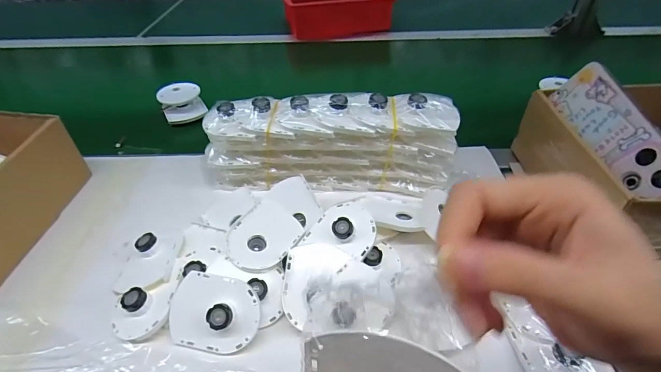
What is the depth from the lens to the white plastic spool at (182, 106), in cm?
56.0
